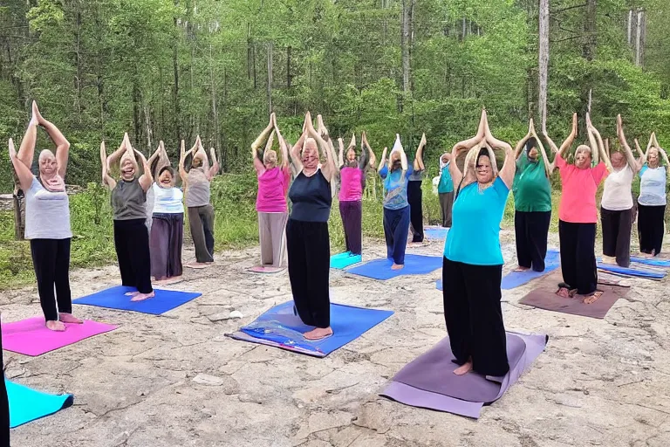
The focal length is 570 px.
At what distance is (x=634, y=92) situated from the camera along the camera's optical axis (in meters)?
18.3

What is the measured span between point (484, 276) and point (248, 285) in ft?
13.6

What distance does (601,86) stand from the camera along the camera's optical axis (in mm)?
18609

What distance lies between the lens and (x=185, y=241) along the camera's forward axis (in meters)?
10.6

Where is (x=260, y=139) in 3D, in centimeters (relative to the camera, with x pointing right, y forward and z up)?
(-88, 663, 99)

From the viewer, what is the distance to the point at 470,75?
2322 cm

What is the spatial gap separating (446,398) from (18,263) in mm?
7164

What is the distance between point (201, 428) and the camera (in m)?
3.48

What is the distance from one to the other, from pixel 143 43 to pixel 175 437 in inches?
647

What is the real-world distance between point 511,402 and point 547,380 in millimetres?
534

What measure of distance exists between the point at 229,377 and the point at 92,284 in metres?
4.08

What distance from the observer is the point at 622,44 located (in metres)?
21.6

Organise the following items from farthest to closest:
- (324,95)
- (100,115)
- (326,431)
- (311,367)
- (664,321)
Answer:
(324,95)
(100,115)
(664,321)
(311,367)
(326,431)

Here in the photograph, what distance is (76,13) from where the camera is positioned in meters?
16.0

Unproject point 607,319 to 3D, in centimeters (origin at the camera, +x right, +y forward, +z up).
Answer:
(272, 564, -96)

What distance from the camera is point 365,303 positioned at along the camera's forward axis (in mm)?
6508

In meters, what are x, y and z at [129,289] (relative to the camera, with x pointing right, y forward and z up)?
(-2.52, 6.94, -0.81)

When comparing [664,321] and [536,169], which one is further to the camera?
[536,169]

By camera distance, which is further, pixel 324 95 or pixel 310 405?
pixel 324 95

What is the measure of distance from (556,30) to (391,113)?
6.82 meters

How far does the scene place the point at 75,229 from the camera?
10422 mm

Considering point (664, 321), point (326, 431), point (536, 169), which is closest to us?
point (326, 431)

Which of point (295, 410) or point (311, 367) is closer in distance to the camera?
point (295, 410)
